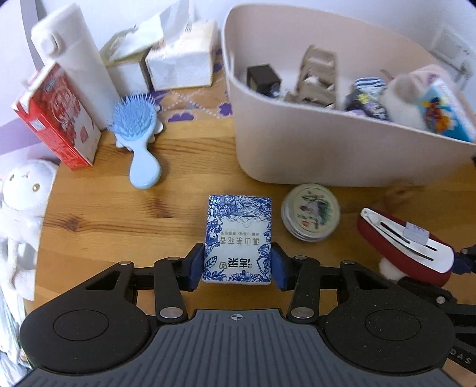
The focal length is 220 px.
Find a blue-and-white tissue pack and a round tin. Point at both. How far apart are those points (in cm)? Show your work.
Blue-and-white tissue pack: at (238, 226), depth ≈ 13.2 cm
Round tin: at (311, 211), depth ≈ 19.1 cm
Offset in the image plane ≈ 6.4 cm
Depth offset = 19.1 - 13.2 = 5.9 cm
Straight-line distance = √(offset in the image plane² + depth offset²) = √(6.4² + 5.9²) = 8.7 cm
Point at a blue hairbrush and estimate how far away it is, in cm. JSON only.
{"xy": [137, 131], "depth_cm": 22.9}
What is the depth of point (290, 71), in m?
0.266
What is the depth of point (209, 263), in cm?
12.5
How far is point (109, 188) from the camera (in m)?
0.210
